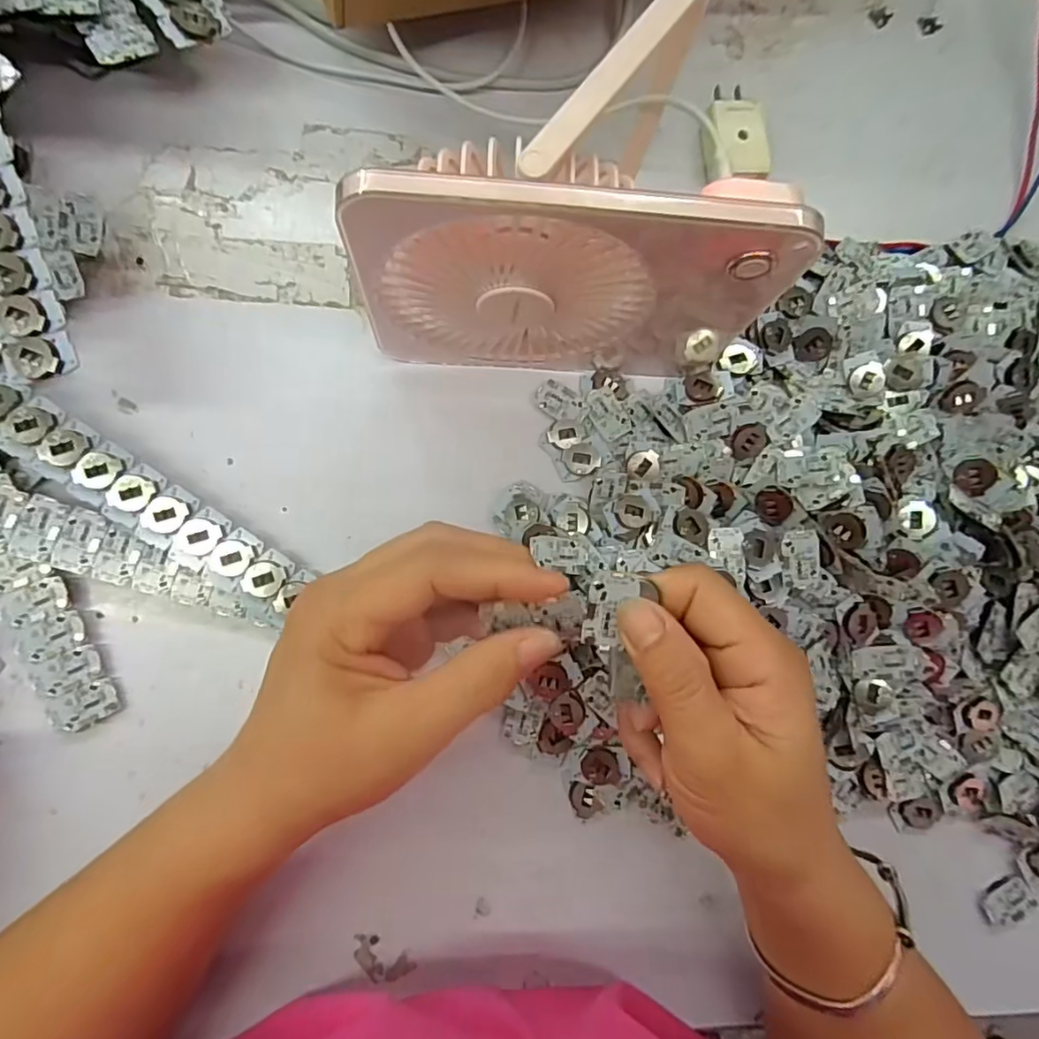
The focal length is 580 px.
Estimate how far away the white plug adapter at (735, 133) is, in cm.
34.6
